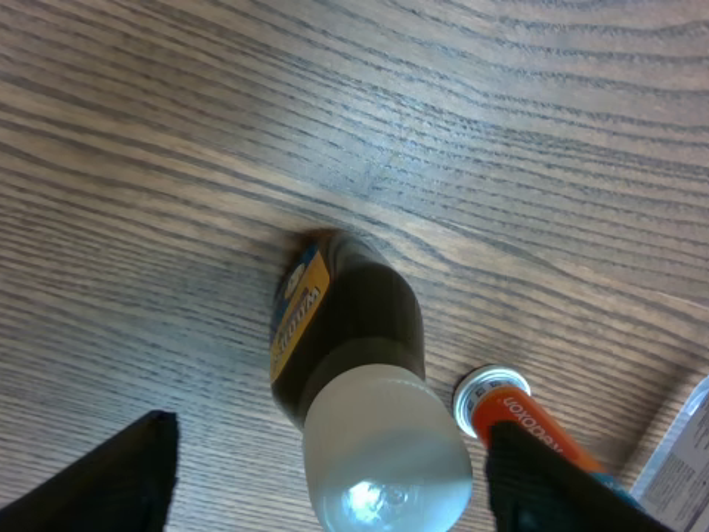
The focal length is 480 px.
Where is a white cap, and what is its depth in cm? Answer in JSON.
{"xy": [386, 458], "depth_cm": 7.7}
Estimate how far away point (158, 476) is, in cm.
8.6
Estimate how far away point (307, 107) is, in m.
0.171
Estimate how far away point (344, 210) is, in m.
0.182
